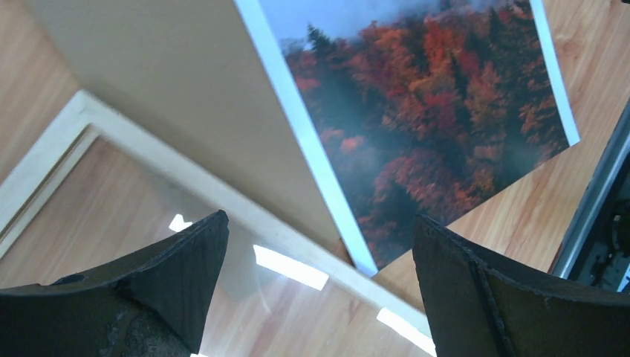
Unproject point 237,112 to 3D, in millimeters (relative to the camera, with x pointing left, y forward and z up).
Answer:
(63, 241, 52)

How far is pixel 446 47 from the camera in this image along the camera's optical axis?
29.3 centimetres

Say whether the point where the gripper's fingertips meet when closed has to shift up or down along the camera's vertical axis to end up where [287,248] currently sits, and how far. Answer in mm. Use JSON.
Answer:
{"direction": "down", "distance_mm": 33}

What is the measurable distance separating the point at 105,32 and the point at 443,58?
0.27 metres

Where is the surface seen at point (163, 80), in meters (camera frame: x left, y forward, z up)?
(0.110, 0.223, 0.070)

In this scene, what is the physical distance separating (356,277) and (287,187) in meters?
0.09

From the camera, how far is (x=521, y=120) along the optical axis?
13.12 inches

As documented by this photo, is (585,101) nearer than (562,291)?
No

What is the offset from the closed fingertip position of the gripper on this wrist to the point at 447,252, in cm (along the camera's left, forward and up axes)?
(-4.4, -4.2, -0.6)

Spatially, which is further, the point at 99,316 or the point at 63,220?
the point at 63,220

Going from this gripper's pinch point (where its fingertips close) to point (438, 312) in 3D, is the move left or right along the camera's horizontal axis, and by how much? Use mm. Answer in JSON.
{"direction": "right", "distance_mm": 44}

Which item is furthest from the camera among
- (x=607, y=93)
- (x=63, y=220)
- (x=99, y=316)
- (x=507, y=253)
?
(x=607, y=93)

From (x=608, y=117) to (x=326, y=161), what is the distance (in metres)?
0.35

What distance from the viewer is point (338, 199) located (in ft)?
0.90

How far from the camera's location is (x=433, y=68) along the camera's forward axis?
11.45 inches

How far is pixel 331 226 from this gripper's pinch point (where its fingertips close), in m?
0.13

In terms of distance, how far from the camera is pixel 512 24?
1.038 ft

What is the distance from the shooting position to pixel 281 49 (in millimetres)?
246

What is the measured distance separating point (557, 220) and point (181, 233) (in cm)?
40.5

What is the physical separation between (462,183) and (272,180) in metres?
0.19

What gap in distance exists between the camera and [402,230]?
0.30 metres

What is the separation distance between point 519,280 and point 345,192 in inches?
7.99

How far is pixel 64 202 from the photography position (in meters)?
0.22

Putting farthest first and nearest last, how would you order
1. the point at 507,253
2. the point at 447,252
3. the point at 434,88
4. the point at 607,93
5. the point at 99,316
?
the point at 607,93
the point at 507,253
the point at 434,88
the point at 447,252
the point at 99,316

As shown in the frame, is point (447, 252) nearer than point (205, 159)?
Yes

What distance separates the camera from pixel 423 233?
0.13 m

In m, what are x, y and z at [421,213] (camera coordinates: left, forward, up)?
(-0.096, 0.305, -0.030)
